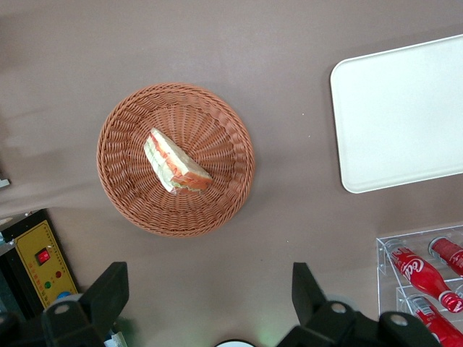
The sandwich is the target. Which way does the tray seen at (401, 116) have to move in the image to reach it, right or left?

left

Would you say the basket seen at (119, 180) is narrower than 60 cm?

yep

Which way, left or right, should the tray seen at (401, 116) be dragged across the image to reach the basket seen at (119, 180)?

left

Down or up in the picture: which way must the tray seen at (401, 116) go to end up at the basket seen at (119, 180)?

down

